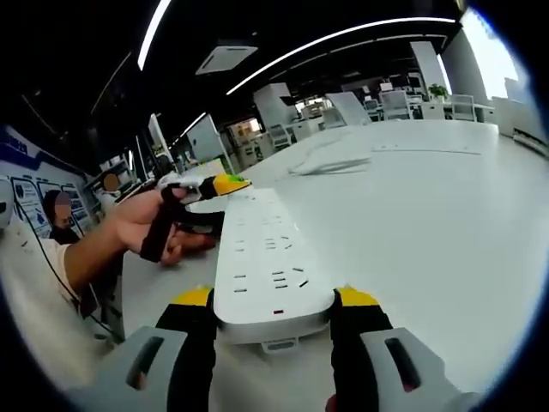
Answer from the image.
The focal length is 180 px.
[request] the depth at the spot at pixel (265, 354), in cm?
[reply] 9.2
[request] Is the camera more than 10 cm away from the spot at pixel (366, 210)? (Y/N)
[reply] Y
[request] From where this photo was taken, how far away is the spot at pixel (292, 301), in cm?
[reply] 8.5
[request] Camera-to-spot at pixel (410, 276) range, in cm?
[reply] 10.1
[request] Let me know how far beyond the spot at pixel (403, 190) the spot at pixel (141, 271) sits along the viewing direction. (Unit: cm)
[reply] 4.7
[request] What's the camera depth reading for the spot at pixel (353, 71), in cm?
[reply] 403.6
